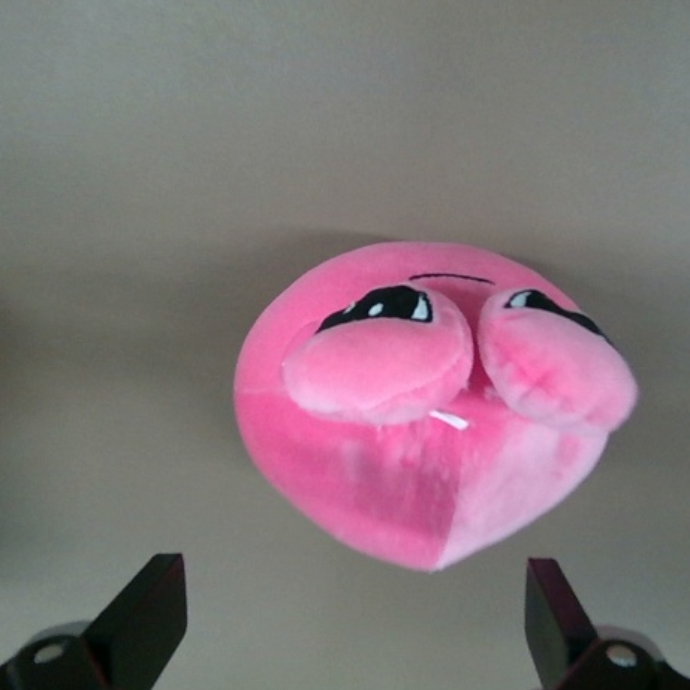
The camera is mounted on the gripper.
<question>lateral/vertical alignment correction for the toy near 428,395
Answer in inches.</question>
<answer>right 0.8, up 1.9</answer>
<question>What depth would a depth sensor at the camera report for the toy near 428,395? Answer in inches. Number only.</question>
<answer>6.7</answer>
